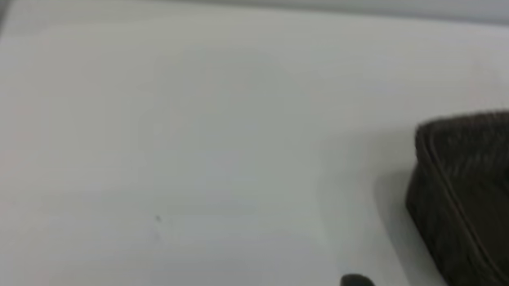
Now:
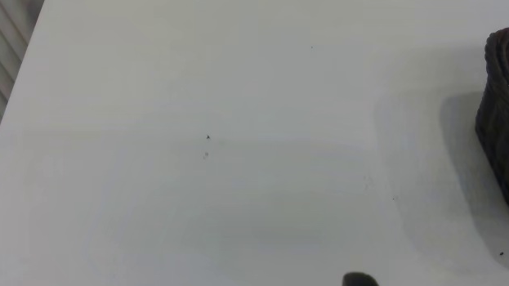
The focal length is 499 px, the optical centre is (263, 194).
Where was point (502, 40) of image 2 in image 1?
[429, 131]
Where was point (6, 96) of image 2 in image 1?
out of view
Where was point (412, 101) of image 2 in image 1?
[349, 179]
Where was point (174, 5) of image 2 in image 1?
[122, 84]
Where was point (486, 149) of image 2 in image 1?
[417, 223]
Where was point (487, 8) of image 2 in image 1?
[406, 96]
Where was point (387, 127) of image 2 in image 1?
[330, 203]
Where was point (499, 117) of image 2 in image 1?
[429, 197]
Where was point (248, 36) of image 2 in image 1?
[197, 115]
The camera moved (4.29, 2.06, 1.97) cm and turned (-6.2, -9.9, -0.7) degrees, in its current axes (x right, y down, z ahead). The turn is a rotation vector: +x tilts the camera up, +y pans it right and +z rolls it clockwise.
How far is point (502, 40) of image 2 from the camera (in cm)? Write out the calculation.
Match in image 1: (429, 131)
Lens distortion: small
Corrected for the turn = (429, 131) rotated by (6.2, 9.9, 0.7) degrees = (538, 71)
Disparity in x = 538 - 502 = 36 px
Pixels from centre = 538 - 263 = 275 px
Depth = (focal length * move right - pixels from centre * move ahead) / disparity = (499 * 4.29 - 275 * 1.97) / 36 = (2140.71 - 541.75) / 36 = 1598.96 / 36 = 44.4 cm
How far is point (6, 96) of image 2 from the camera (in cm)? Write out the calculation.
Match in image 1: out of view, so can't triangulate
Estimated depth ≈ 80.8 cm
